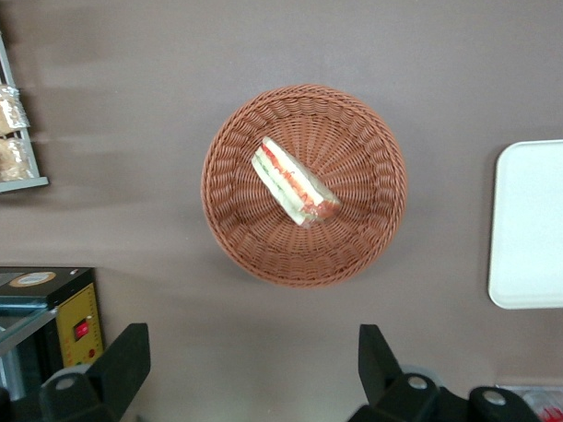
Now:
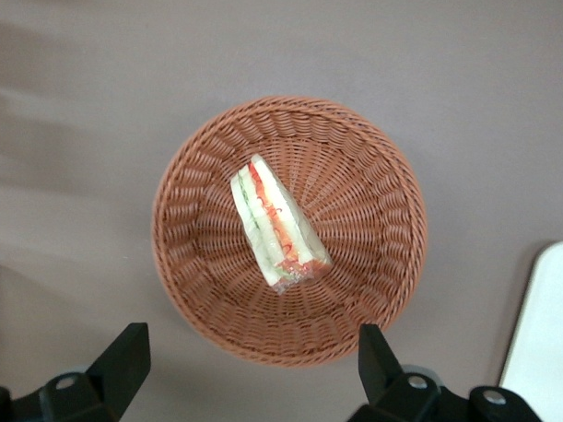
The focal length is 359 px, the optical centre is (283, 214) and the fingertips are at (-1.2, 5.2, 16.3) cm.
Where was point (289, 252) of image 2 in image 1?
[306, 199]
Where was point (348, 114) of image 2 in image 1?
[325, 90]
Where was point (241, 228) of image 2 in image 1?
[268, 194]
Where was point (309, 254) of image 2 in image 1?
[320, 198]
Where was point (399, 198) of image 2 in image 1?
[378, 142]
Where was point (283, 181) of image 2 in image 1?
[290, 152]
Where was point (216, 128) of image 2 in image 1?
[232, 125]
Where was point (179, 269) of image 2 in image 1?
[230, 235]
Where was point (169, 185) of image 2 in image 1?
[208, 176]
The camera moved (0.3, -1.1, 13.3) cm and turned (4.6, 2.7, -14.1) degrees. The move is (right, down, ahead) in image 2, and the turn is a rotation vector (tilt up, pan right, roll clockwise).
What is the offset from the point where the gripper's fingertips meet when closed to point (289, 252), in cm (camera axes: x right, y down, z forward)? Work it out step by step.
Same point in image 1: (306, 199)
Lens distortion: small
With the camera's turn undone = (306, 199) rotated by (-4.6, -2.7, 14.1) degrees = (289, 232)
Parallax in y = 232 − 252 = -20 px
Pixels from centre = 232 − 214 = 18 px
Depth = (focal length × move down − pixels from centre × move ahead) / parallax = (359 × (-1.1) − 18 × 13.3) / (-20) = (-394.9 − 239.4) / (-20) = -634.3 / (-20) = 31.7 cm
Right of the camera = (x − centre x) × depth / focal length = (289 − 283) × 31.7 / 359 = 0.5 cm
Down from the camera = (y − centre y) × depth / focal length = (252 − 214) × 31.7 / 359 = 3.4 cm
From the fingertips = (right, down, depth) − fingertips = (0.5, 3.4, 31.7) − (-1.2, 5.2, 16.3) = (1.7, -1.8, 15.4) cm
Between the fingers? no
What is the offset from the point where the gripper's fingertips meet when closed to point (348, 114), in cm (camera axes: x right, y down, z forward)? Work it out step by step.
Same point in image 1: (325, 90)
Lens distortion: small
With the camera's turn undone = (325, 90) rotated by (-4.6, -2.7, 14.1) degrees = (332, 133)
Parallax in y = 133 − 114 = 19 px
Pixels from centre = 133 − 214 = -81 px
Depth = (focal length × move down − pixels from centre × move ahead) / parallax = (359 × (-1.1) − (-81) × 13.3) / 19 = (-394.9 − (-1077.3)) / 19 = 682.4 / 19 = 35.9 cm
Right of the camera = (x − centre x) × depth / focal length = (348 − 283) × 35.9 / 359 = 6.5 cm
Down from the camera = (y − centre y) × depth / focal length = (114 − 214) × 35.9 / 359 = -10.0 cm
From the fingertips = (right, down, depth) − fingertips = (6.5, -10.0, 35.9) − (-1.2, 5.2, 16.3) = (7.7, -15.2, 19.6) cm
Between the fingers? no
